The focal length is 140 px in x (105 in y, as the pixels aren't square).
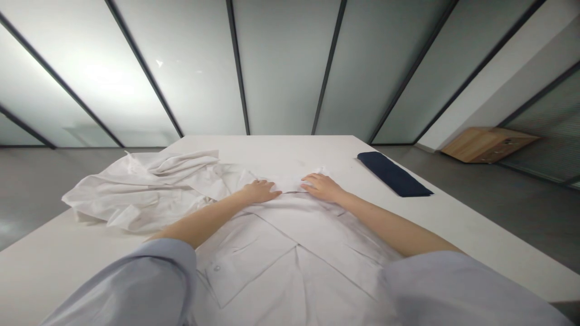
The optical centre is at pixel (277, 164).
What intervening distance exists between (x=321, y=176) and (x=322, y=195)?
0.081m

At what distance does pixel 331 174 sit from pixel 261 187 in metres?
0.298

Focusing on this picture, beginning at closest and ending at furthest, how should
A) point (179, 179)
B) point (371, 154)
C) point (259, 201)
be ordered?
point (259, 201) < point (179, 179) < point (371, 154)

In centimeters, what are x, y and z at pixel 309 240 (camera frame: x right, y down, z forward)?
(7.4, 23.8, 33.1)

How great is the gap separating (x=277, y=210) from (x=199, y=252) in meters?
0.213

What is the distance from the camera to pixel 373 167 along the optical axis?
633mm

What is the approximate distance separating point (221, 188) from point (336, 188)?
362 mm

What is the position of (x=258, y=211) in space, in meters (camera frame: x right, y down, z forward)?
(-0.054, 0.183, 0.406)

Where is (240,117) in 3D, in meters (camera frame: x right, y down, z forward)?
(-0.522, -0.849, 1.955)

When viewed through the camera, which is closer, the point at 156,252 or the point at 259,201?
the point at 156,252

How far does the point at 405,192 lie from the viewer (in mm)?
498

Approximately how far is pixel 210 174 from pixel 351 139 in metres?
0.932

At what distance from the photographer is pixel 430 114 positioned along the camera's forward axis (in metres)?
2.184

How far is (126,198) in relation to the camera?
1.271 feet

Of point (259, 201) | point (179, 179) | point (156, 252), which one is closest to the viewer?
point (156, 252)

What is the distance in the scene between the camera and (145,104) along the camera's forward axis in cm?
184.5

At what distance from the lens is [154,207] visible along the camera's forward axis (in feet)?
1.285

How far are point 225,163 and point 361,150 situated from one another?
29.64 inches

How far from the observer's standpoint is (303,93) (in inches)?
69.16

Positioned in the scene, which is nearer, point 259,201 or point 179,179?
point 259,201

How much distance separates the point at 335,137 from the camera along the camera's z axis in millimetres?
1010

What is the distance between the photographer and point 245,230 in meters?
0.355
